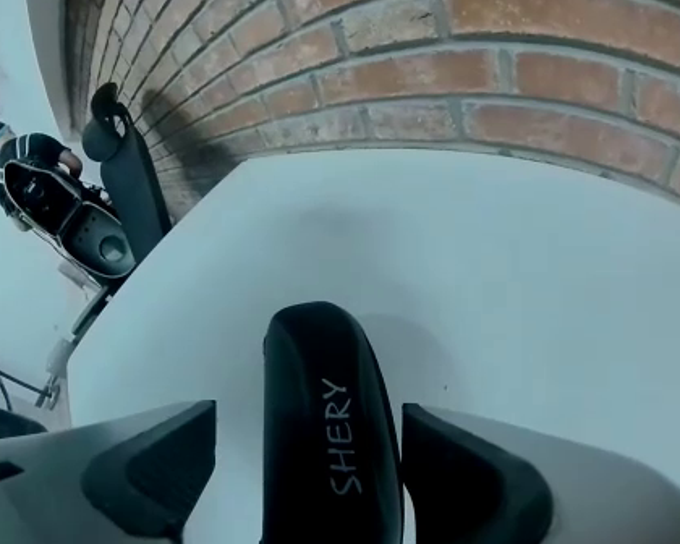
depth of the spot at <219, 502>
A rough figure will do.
around 12 centimeters
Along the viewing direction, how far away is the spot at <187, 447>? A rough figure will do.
around 6 centimeters
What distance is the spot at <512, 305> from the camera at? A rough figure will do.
around 17 centimeters
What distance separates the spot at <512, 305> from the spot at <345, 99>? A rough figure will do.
around 33 centimeters
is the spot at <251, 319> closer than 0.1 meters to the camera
no
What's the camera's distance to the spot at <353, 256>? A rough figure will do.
around 24 centimeters
